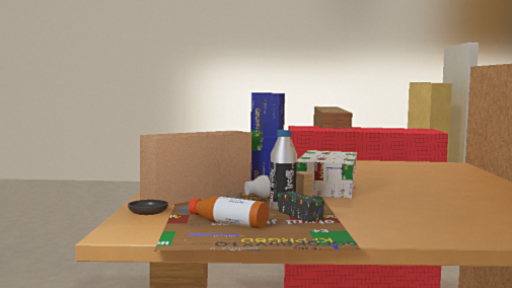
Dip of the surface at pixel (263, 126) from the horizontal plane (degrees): 90
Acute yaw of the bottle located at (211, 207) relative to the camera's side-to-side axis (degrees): 28
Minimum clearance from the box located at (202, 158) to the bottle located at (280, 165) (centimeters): 14
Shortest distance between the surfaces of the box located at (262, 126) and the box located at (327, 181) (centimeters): 5
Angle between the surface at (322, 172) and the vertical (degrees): 0
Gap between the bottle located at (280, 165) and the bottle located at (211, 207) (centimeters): 13
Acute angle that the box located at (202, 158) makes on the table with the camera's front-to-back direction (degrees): 49
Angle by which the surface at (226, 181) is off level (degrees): 90
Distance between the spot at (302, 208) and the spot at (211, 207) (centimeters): 17
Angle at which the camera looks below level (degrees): 6
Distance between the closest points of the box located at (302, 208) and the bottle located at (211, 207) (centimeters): 8
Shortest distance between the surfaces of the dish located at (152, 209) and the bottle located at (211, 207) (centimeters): 7
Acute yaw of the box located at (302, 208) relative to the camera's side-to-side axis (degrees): 59
